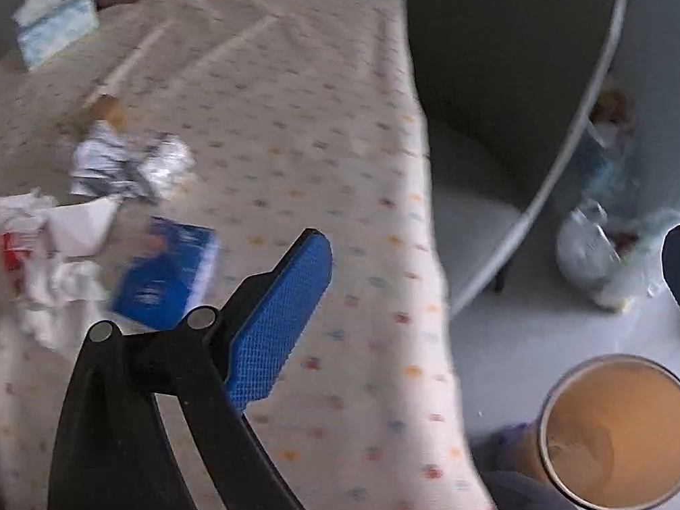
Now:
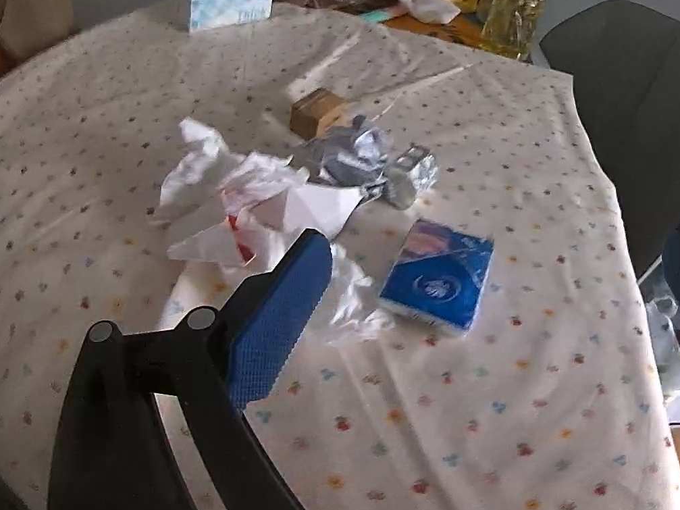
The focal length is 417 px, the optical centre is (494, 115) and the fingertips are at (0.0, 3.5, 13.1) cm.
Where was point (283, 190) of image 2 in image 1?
[45, 218]
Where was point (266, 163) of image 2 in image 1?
[15, 202]
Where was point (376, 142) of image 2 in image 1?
[107, 147]
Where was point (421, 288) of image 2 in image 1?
[137, 296]
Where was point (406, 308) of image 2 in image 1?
[128, 319]
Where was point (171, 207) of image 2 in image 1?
out of view
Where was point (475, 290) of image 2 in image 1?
[184, 291]
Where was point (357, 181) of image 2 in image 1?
[108, 189]
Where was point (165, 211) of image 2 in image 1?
out of view
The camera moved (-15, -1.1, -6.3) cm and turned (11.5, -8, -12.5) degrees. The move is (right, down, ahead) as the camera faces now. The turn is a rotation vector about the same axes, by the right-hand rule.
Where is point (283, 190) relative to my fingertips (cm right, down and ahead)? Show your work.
Match in image 1: (45, 218)
Lens distortion: too large to triangulate
Estimated depth ≈ 23.0 cm
Right of the camera ≈ -13.0 cm
Down from the camera ≈ 4.6 cm
From the fingertips = (right, down, depth) - fingertips = (-13.0, 4.6, 23.0) - (0.0, 3.5, 13.1) = (-13.0, 1.1, 9.9) cm
Between the fingers? no
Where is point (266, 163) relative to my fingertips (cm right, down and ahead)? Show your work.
Match in image 1: (15, 202)
Lens distortion: too large to triangulate
Estimated depth ≈ 20.5 cm
Right of the camera ≈ -12.7 cm
Down from the camera ≈ 2.7 cm
From the fingertips = (right, down, depth) - fingertips = (-12.7, 2.7, 20.5) - (0.0, 3.5, 13.1) = (-12.7, -0.8, 7.4) cm
Between the fingers? no
